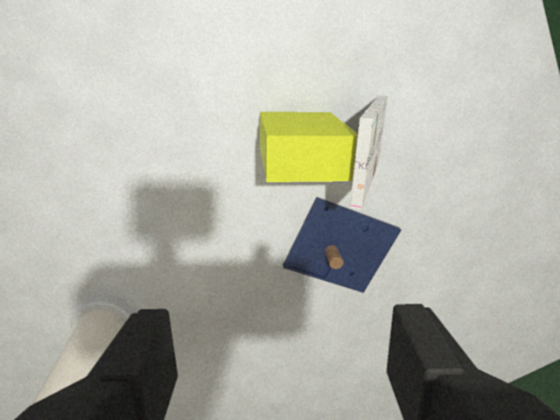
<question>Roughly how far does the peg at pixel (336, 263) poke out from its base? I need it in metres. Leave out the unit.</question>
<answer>0.033</answer>
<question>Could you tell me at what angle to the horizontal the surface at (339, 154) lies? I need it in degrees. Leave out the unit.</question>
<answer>0</answer>
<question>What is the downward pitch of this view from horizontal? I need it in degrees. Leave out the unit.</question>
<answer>65</answer>
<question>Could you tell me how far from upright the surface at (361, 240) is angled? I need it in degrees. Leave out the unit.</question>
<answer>90</answer>
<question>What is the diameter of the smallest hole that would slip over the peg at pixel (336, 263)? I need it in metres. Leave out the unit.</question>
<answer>0.019</answer>
